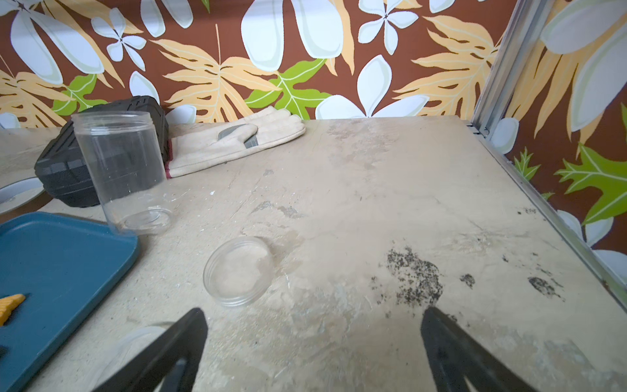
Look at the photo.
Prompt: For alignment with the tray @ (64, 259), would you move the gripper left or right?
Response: left

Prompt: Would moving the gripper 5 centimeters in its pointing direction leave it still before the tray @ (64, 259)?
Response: yes

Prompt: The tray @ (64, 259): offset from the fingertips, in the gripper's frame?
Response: 28.4 centimeters to the left, 8.4 centimeters down, 12.8 centimeters forward

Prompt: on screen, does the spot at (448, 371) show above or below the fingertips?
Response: below

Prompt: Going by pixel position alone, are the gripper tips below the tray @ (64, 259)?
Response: yes

